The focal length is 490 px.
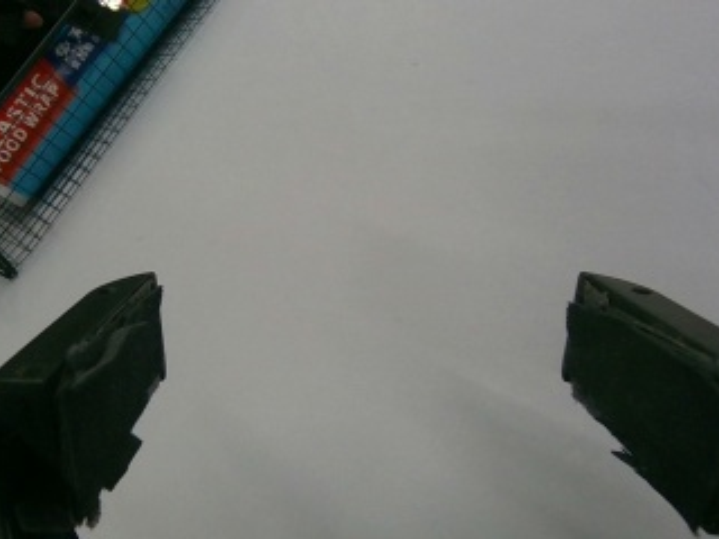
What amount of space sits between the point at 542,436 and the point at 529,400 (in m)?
0.011

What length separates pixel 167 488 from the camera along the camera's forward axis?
0.672 feet

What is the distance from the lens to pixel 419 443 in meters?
0.170

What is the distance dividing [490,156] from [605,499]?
13.2cm

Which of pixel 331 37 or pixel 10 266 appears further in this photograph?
pixel 10 266

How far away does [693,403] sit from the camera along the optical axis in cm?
6.9

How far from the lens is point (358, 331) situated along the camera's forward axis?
0.199 metres

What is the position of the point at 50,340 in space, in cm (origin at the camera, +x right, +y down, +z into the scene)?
(-4.5, 1.0, 6.7)

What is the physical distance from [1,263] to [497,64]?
1.199ft

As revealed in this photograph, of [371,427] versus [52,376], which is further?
[371,427]

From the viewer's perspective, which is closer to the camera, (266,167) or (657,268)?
(657,268)

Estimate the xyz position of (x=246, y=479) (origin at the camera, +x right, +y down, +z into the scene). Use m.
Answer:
(-0.045, 0.084, 0.191)

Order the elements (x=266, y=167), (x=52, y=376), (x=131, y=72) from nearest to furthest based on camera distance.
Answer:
(x=52, y=376)
(x=266, y=167)
(x=131, y=72)

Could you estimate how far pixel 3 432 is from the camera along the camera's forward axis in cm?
5.8

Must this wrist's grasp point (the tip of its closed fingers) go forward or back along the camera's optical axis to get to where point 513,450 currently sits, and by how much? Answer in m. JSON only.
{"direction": "forward", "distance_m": 0.044}

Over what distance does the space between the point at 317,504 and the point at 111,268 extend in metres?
0.203

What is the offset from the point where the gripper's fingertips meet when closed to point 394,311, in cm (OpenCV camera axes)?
(1.4, 1.0, 8.4)

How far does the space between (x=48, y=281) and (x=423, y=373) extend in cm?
27.8

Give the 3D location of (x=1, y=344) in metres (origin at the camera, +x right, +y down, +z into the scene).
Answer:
(-0.244, 0.051, 0.312)

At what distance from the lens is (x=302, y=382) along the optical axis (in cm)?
20.0

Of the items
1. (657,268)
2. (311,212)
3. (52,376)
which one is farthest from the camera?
(311,212)

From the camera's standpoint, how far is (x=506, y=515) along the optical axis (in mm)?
150

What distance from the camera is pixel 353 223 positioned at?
225mm

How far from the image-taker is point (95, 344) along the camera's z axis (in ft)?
0.225

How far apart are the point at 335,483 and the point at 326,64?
0.755 ft

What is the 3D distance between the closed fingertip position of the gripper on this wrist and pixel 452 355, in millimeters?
78

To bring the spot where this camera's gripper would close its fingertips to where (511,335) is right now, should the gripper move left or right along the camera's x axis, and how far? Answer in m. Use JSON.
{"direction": "right", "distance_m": 0.052}
